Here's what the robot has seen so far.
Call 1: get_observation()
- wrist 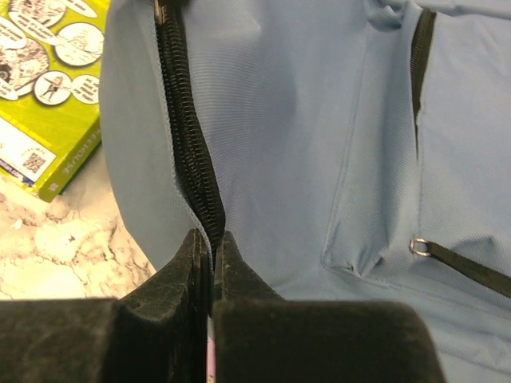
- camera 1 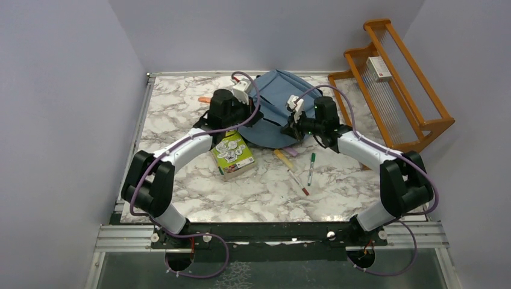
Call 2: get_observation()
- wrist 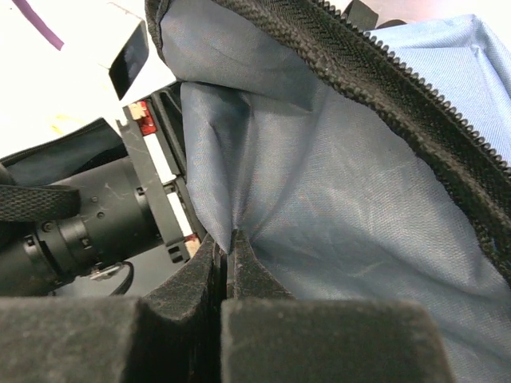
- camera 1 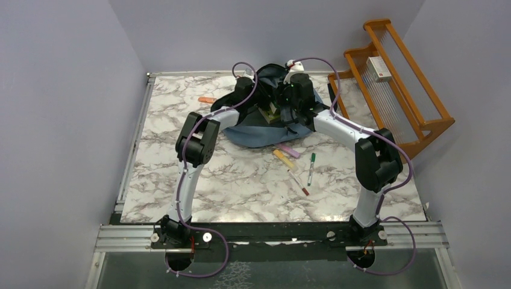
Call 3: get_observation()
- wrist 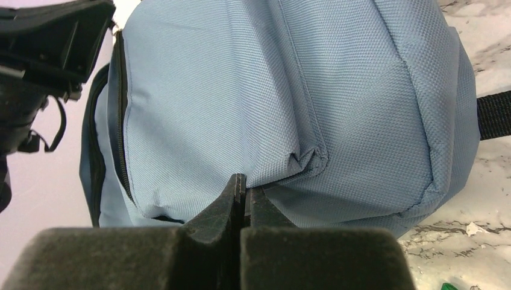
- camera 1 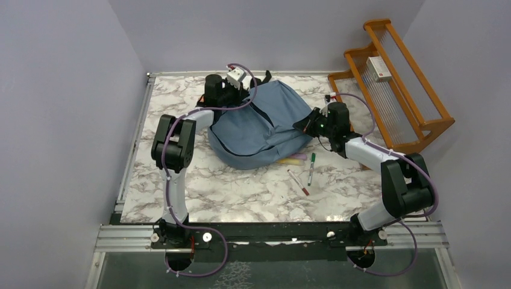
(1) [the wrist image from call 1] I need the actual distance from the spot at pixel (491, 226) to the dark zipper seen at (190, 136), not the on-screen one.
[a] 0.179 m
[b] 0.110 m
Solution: [a] 0.179 m
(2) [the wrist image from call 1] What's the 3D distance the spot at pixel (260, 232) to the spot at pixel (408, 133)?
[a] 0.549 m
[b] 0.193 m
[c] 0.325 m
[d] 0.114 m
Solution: [d] 0.114 m
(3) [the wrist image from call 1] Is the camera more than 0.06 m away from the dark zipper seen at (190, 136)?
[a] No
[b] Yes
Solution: [b] Yes
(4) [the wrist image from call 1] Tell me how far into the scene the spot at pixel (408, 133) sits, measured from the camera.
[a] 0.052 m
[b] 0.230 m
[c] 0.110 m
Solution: [b] 0.230 m
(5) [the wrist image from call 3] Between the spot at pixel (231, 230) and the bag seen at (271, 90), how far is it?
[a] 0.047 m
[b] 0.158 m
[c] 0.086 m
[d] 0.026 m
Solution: [c] 0.086 m
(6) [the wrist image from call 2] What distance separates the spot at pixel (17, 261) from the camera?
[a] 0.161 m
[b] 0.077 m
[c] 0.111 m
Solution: [a] 0.161 m
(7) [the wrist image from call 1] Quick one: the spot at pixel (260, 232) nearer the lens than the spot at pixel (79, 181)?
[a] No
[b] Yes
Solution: [b] Yes
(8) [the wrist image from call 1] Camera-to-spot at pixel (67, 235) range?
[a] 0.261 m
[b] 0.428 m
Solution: [a] 0.261 m
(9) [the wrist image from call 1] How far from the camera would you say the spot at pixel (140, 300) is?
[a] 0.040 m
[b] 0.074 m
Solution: [b] 0.074 m
